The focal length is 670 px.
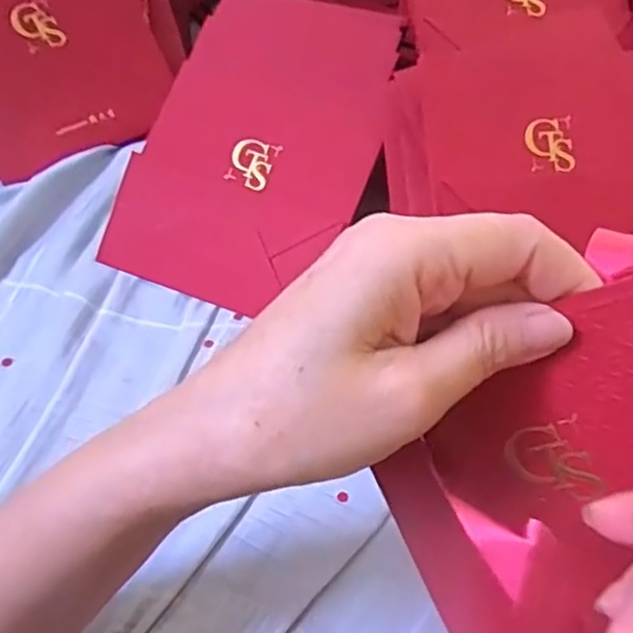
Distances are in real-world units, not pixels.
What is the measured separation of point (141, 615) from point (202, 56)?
34.2cm

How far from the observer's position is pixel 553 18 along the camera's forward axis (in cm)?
40.8

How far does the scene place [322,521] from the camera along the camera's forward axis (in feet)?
1.02

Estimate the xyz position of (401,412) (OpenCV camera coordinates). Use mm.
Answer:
(21, 24, 162)

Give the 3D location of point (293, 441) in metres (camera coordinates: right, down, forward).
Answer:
(-0.005, 0.031, 0.161)

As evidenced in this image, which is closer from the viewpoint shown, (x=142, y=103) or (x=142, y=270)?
(x=142, y=270)

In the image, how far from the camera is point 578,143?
365mm

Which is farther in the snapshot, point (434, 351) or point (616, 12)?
point (616, 12)

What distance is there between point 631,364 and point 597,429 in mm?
24

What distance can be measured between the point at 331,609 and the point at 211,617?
2.03 inches

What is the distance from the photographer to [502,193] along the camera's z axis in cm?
35.7

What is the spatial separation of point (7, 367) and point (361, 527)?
0.689ft

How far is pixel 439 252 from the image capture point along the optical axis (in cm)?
16.6

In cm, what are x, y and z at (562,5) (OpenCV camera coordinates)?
(15.2, -19.0, 41.1)

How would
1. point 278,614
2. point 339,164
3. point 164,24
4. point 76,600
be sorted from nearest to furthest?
1. point 76,600
2. point 278,614
3. point 339,164
4. point 164,24

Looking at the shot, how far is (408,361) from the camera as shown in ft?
0.55

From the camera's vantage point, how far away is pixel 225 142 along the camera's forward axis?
0.42m

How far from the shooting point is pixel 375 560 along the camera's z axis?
0.974ft

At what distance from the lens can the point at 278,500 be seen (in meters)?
0.32

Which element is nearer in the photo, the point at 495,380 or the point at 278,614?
the point at 495,380

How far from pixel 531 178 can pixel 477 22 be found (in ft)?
0.36

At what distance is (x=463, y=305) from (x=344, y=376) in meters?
0.05

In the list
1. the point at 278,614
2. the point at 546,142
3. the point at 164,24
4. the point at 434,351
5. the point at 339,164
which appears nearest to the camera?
the point at 434,351
